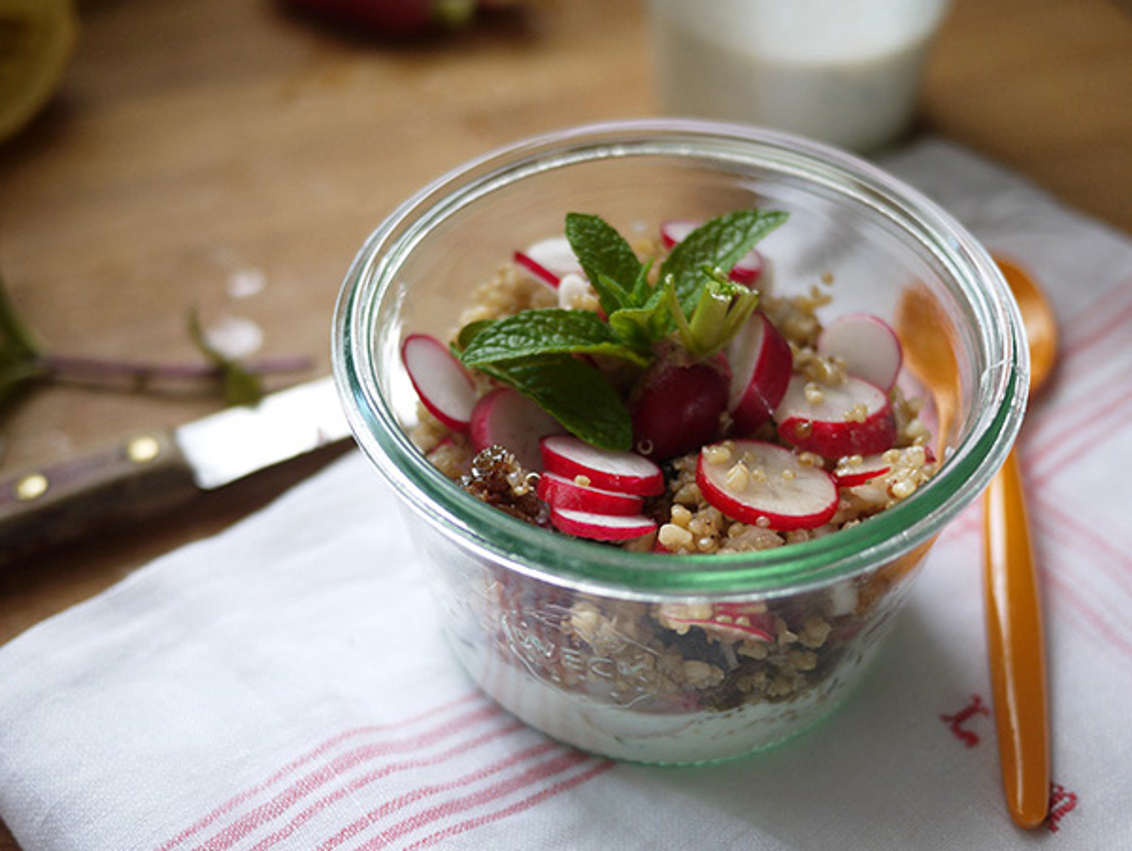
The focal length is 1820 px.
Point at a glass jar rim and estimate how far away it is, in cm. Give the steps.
Pixel: (683, 567)
Opposite edges: (338, 357), (1023, 391)
Span in pixels = sqrt((1023 - 338)^2 + (391 - 357)^2) = 686 px
Real span: about 10.4 cm
Distance from the camera = focal length * real span / span in pixels = 1820 * 10.4 / 686 = 27.6 cm
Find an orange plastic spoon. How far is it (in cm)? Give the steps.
Pixel: (1017, 599)
Opposite edges: (1017, 270), (1017, 819)
Span in pixels = 819 - 270 = 549 px
Real span: about 9.3 cm
Distance from the camera = focal length * real span / span in pixels = 1820 * 9.3 / 549 = 30.8 cm
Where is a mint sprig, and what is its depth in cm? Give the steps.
Pixel: (625, 319)
Opposite edges: (508, 383), (783, 217)
Span in pixels = sqrt((783 - 508)^2 + (383 - 217)^2) = 321 px
Real span: about 5.1 cm
Distance from the camera = focal length * real span / span in pixels = 1820 * 5.1 / 321 = 28.9 cm
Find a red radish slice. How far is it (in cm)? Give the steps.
Pixel: (765, 485)
Opposite edges: (697, 465), (836, 508)
Span in pixels = sqrt((836 - 697)^2 + (508 - 465)^2) = 145 px
Real span: about 2.2 cm
Distance from the camera = focal length * real span / span in pixels = 1820 * 2.2 / 145 = 27.6 cm
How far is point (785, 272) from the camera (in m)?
0.343
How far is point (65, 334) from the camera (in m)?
0.378
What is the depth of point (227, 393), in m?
0.363
